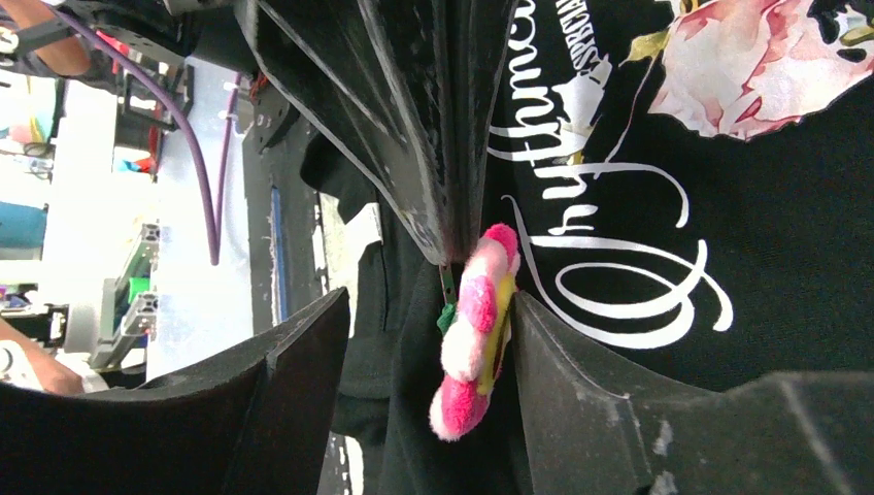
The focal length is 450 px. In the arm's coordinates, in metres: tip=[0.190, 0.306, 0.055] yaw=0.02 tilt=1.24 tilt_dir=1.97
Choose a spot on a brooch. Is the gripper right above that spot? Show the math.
Brooch: pixel (476, 331)
Where the gripper would land: (510, 307)
Offset right in the picture ≈ 0.028 m (measured parallel to the ground, though from here the point appears left of the landing spot)
Offset up in the picture ≈ -0.010 m
Picture right, in the arm's axes = (cos(yaw), sin(yaw)) = (cos(0.02), sin(0.02)) = (1.000, 0.020)
Picture up, in the arm's axes = (-sin(yaw), cos(yaw)) = (-0.020, 1.000)
Move = offset right * picture right + offset up * picture up = 0.028 * (1.000, 0.020) + (-0.010) * (-0.020, 1.000) = (0.028, -0.009) m
New position = tip + move = (0.190, 0.306) + (0.028, -0.009) = (0.218, 0.297) m
Length of the move = sqrt(0.028^2 + (-0.009)^2) = 0.029 m
Lined up (within 0.02 m)? 0.029 >= 0.02, so no
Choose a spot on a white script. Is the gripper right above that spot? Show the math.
White script: pixel (672, 303)
Where the gripper would land: (510, 307)
Offset right in the picture ≈ 0.062 m
Offset up in the picture ≈ -0.002 m
Picture right, in the arm's axes = (cos(yaw), sin(yaw)) = (cos(0.02), sin(0.02)) = (1.000, 0.020)
Picture up, in the arm's axes = (-sin(yaw), cos(yaw)) = (-0.020, 1.000)
Move = offset right * picture right + offset up * picture up = 0.062 * (1.000, 0.020) + (-0.002) * (-0.020, 1.000) = (0.062, -0.001) m
New position = tip + move = (0.190, 0.306) + (0.062, -0.001) = (0.252, 0.305) m
Length of the move = sqrt(0.062^2 + (-0.001)^2) = 0.062 m
Lined up (within 0.02 m)? 0.062 >= 0.02, so no
